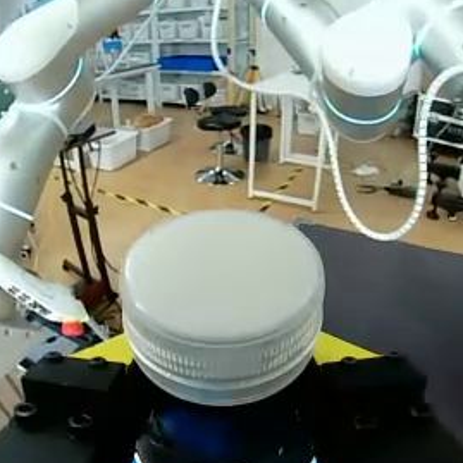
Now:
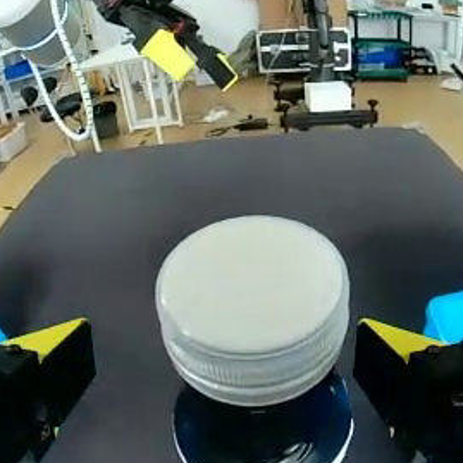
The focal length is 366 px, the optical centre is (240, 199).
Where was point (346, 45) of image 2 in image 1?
out of view
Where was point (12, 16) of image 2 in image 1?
[371, 89]
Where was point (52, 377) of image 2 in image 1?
on the gripper
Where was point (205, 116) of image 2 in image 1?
[356, 168]
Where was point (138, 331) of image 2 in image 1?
out of view
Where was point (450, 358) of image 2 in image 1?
on the gripper
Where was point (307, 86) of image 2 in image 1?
out of view
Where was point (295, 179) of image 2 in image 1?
out of view
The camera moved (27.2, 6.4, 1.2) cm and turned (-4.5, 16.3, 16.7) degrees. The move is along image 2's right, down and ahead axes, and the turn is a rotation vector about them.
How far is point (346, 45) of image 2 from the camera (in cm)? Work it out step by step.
In image 1: out of view, so can't triangulate
Depth by eye ≈ 332.5 cm
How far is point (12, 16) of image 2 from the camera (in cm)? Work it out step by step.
In image 1: (371, 89)
Lens distortion: too large to triangulate
Depth by eye ≈ 34.3 cm
